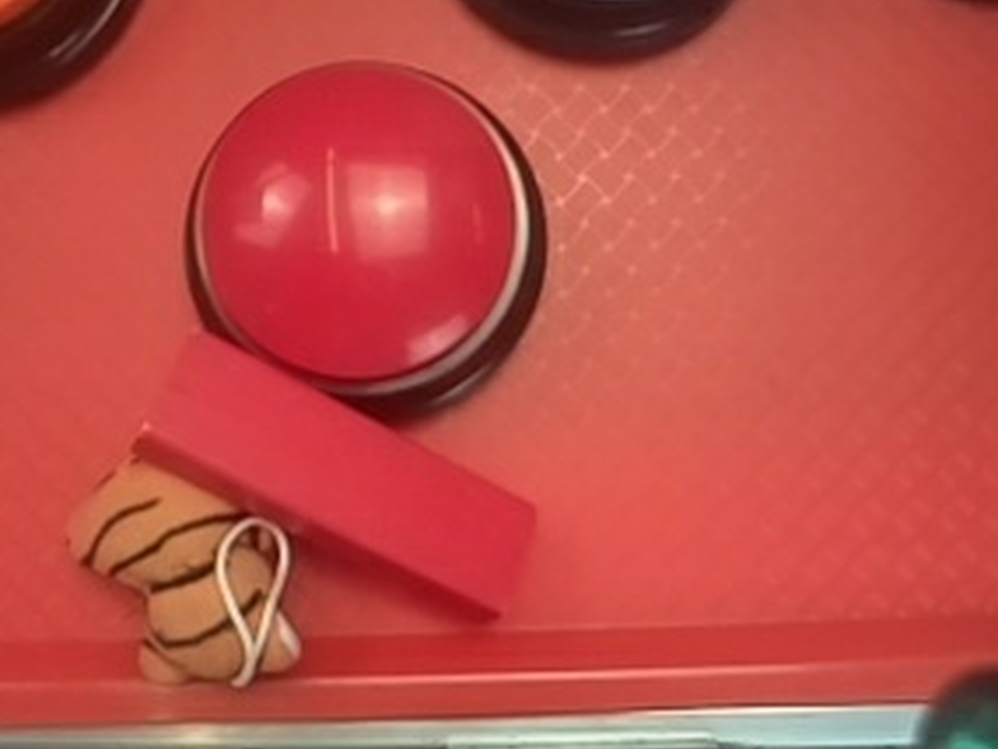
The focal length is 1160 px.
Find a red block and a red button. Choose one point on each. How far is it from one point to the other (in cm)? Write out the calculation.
Red block: pixel (337, 481), depth ≈ 26.1 cm
Red button: pixel (358, 222), depth ≈ 25.7 cm
Offset in the image plane ≈ 5.8 cm
Depth offset = 26.1 - 25.7 = 0.4 cm
Distance = sqrt(offset in the image plane^2 + depth offset^2) = sqrt(5.8^2 + 0.4^2) = 5.8 cm
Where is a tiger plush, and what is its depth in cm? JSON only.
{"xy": [187, 575], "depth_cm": 25.9}
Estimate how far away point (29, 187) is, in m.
0.292
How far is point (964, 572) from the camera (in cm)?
29.0
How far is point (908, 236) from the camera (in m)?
0.293
